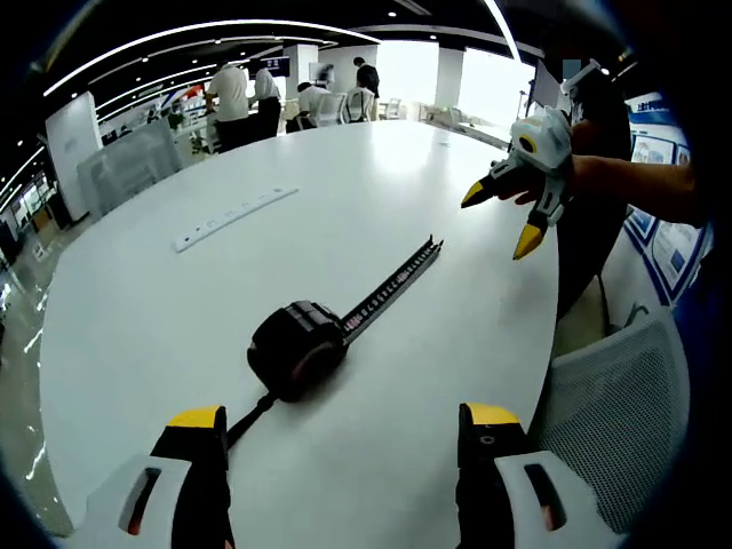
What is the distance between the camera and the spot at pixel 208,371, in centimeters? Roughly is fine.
22
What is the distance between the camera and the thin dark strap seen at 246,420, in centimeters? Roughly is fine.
19
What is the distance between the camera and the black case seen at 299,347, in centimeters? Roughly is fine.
17
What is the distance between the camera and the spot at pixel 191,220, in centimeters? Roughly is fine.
42
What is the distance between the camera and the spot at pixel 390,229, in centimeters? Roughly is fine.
39
